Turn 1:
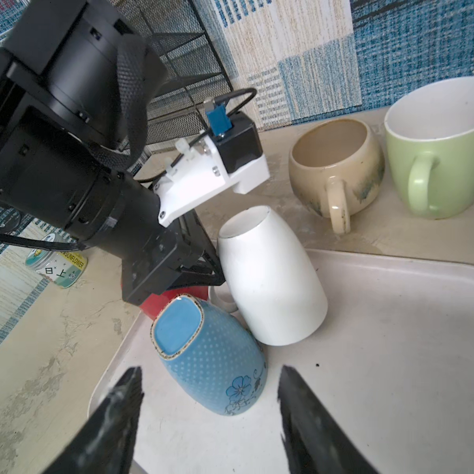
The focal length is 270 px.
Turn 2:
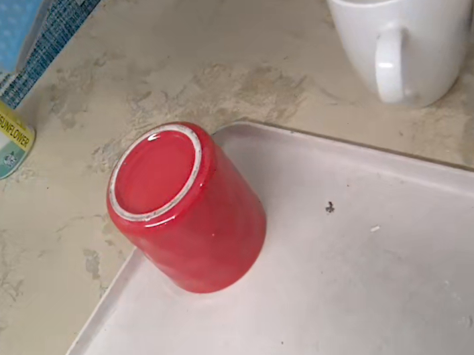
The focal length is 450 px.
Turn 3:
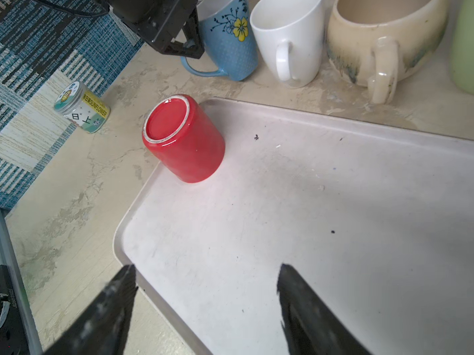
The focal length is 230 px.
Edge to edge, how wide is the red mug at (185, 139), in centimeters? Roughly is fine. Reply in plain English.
A grasp on the red mug at (185, 139) requires a jaw opening of about 8 cm.
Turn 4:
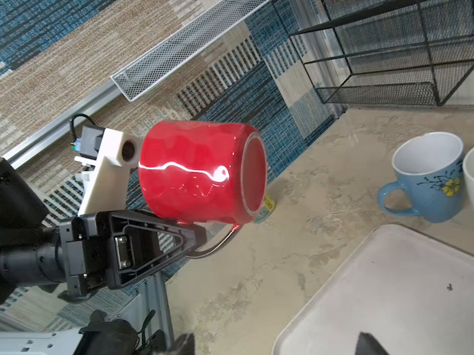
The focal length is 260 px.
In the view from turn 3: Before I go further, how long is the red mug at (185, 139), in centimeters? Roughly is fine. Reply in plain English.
Measured end to end, the red mug at (185, 139) is approximately 12 cm.
